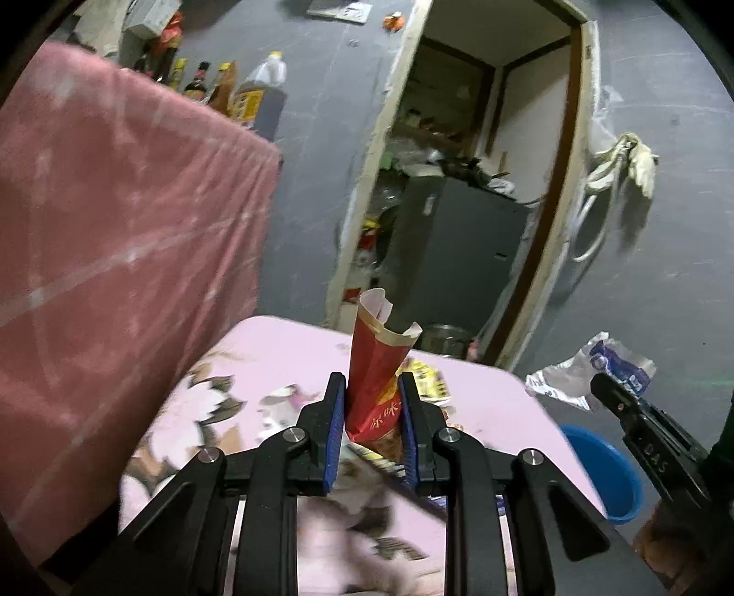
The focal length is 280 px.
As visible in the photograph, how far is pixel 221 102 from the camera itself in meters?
0.428

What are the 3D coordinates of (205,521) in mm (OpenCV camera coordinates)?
(-36, 47, 41)

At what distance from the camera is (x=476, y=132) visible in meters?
1.703

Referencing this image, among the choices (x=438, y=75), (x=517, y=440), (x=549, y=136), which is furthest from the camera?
(x=438, y=75)

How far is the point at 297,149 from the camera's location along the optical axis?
2.052 feet

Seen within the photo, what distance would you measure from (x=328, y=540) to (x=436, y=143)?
87.02 inches

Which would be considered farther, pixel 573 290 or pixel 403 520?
pixel 573 290

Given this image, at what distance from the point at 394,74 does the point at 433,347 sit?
1002 millimetres

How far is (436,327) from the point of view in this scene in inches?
48.32

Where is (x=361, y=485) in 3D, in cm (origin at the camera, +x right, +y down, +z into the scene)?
(-0.5, 13.6, 18.6)

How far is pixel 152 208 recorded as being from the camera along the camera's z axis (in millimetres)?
168

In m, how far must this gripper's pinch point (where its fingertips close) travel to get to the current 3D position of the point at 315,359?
0.207

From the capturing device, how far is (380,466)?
0.681 feet

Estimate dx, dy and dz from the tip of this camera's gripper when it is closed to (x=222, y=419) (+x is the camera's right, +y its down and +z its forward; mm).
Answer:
(-122, 58, 69)

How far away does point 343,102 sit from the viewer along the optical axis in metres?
0.590

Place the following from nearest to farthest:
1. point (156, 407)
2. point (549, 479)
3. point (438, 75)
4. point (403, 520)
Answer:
point (549, 479), point (403, 520), point (156, 407), point (438, 75)

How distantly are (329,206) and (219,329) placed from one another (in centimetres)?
44.6

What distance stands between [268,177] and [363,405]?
1.795 ft

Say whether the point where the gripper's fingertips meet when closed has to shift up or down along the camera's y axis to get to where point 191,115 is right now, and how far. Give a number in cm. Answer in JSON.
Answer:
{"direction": "up", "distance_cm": 20.9}

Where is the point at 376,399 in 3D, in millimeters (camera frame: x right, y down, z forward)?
(3, 35, 107)

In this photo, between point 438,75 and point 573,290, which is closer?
point 573,290

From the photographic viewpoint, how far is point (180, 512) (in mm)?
44

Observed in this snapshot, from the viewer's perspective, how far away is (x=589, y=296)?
2.559 ft

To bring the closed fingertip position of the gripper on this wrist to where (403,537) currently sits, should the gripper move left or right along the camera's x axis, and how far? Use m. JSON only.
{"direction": "right", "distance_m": 0.024}

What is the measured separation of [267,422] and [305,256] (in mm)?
595

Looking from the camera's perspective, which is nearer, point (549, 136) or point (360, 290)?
point (549, 136)

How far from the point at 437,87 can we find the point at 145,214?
89.29 inches
